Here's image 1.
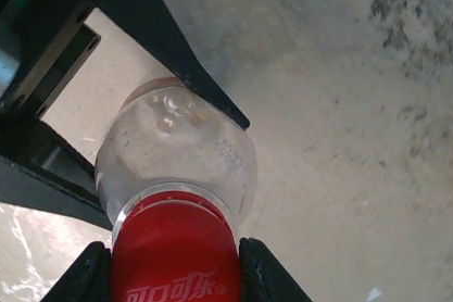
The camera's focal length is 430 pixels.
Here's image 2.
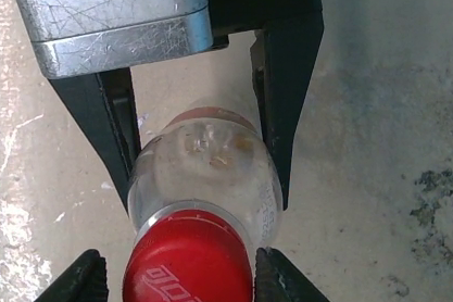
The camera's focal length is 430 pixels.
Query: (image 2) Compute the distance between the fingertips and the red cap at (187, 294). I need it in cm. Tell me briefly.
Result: Approximately 1 cm.
